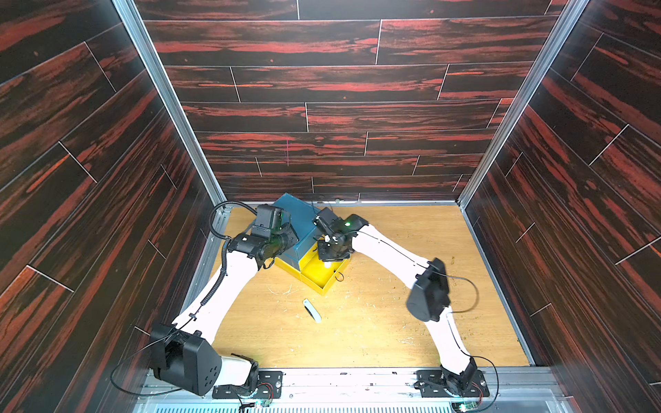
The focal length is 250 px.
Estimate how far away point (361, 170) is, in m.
1.10
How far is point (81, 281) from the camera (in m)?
0.56
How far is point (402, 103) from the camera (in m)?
0.87
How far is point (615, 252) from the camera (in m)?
0.59
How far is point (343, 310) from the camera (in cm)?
90.1
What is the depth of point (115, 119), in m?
0.68
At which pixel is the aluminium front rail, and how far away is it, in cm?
(537, 389), 74.5 cm
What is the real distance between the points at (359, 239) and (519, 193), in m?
0.67
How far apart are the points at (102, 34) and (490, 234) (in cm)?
139.7
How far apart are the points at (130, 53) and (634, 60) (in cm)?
125.6
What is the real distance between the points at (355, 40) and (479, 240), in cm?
94.9
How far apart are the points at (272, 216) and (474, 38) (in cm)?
77.3
